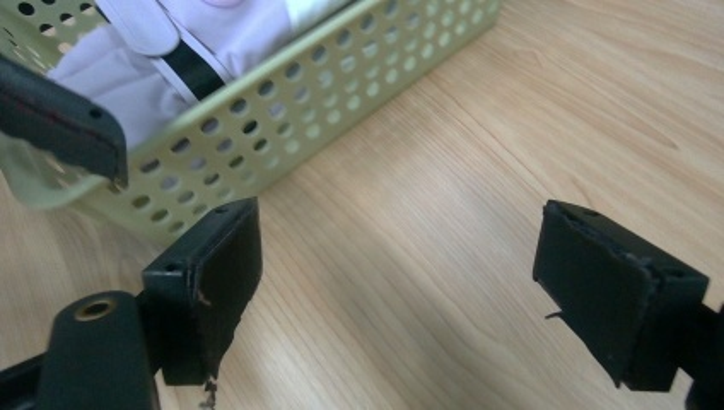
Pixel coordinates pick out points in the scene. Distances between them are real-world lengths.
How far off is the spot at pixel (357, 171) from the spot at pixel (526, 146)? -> Around 10.1 cm.
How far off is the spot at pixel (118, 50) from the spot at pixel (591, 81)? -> Around 28.0 cm.
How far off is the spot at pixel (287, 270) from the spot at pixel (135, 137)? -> Around 9.8 cm.
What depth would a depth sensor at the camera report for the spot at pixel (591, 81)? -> Around 23.5 cm.
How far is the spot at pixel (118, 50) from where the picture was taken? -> Around 19.7 cm.
